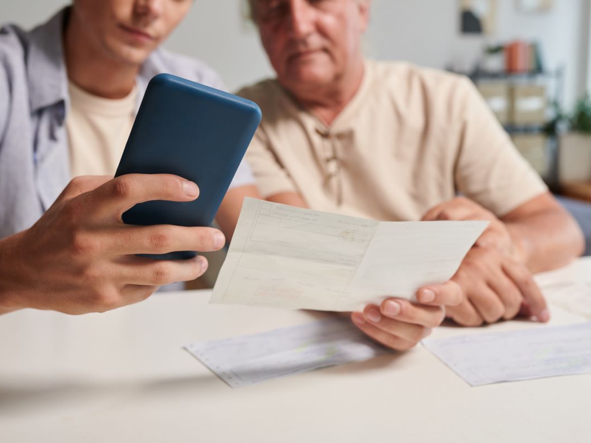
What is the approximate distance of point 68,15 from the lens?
1.23 meters

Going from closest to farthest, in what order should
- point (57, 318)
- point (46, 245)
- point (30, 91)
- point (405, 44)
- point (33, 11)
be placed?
point (46, 245) < point (57, 318) < point (30, 91) < point (33, 11) < point (405, 44)

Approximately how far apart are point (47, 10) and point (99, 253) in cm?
335

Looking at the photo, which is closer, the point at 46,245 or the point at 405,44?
the point at 46,245

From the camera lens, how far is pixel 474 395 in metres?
0.61

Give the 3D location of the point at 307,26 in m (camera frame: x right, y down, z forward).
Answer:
(0.03, -0.42, 1.22)

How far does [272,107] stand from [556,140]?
348cm

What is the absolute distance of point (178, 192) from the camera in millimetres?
494

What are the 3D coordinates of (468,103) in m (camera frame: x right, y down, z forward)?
(0.41, -0.28, 1.34)

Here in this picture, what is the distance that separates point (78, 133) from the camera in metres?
1.17

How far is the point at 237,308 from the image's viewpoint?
2.91 ft

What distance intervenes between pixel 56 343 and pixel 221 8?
10.7ft

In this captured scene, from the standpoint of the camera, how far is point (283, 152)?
132 centimetres

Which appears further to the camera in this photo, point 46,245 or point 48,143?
point 48,143

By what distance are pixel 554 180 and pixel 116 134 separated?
3931 millimetres

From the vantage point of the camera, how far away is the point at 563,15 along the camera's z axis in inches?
168

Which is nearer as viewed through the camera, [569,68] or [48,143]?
[48,143]

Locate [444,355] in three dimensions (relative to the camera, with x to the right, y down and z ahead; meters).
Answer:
(0.19, 0.17, 0.71)

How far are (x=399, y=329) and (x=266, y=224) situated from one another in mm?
246

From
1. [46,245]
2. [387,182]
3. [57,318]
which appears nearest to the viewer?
[46,245]

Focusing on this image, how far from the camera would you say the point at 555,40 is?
4.31 meters

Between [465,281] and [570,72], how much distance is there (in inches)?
168

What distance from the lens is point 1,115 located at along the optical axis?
1043mm
